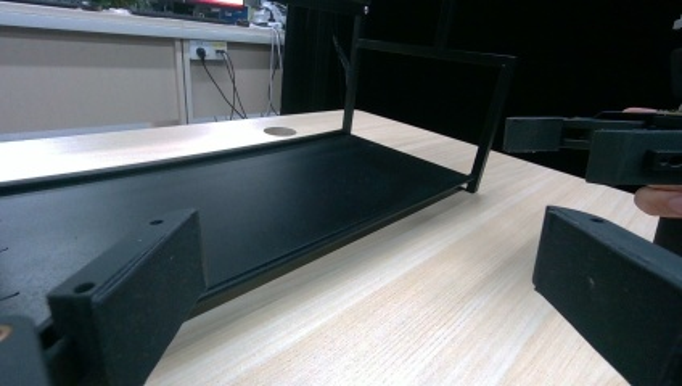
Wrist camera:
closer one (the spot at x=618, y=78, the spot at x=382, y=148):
spot at x=382, y=148
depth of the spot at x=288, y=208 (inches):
11.6
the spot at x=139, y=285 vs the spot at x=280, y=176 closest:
spot at x=139, y=285
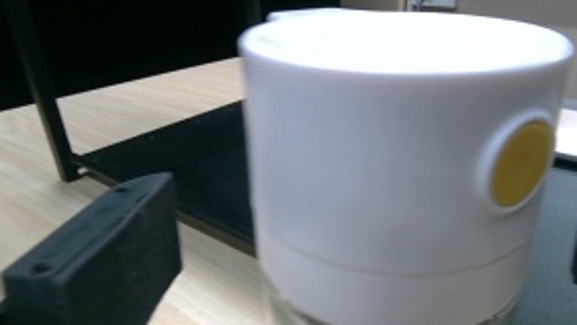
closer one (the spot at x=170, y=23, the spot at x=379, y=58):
spot at x=379, y=58
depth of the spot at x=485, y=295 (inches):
3.3
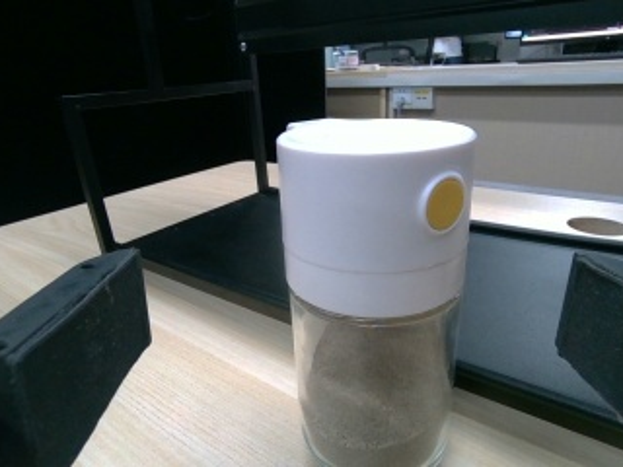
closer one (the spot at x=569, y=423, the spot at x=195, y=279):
spot at x=569, y=423
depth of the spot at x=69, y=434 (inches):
2.6
